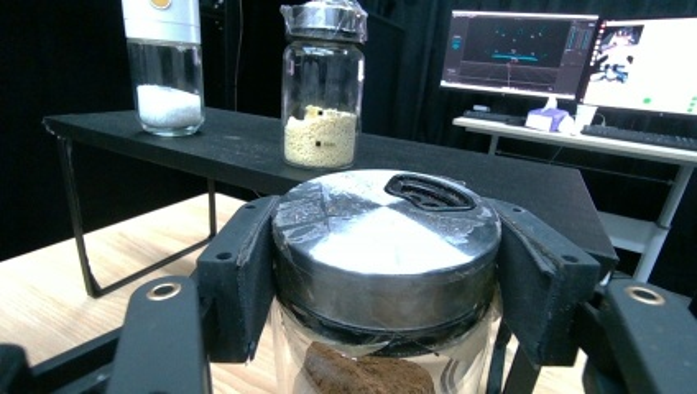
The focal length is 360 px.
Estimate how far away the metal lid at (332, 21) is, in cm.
23.9
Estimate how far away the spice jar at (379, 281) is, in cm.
7.8
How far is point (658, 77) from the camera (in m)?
1.377
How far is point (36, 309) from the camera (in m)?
0.408
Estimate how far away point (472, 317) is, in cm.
7.4
